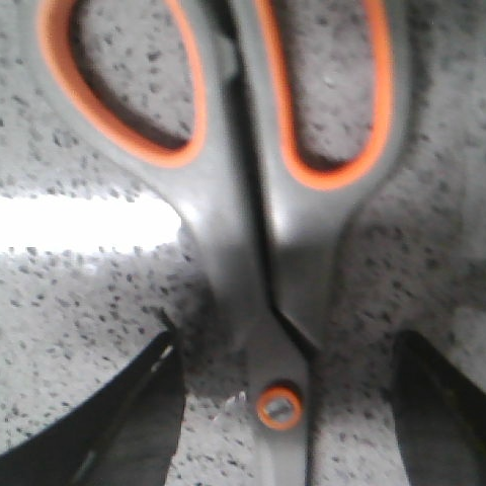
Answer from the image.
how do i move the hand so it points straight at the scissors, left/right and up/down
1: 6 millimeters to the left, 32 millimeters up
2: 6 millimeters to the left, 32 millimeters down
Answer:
1
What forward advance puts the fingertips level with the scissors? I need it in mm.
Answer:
8 millimeters
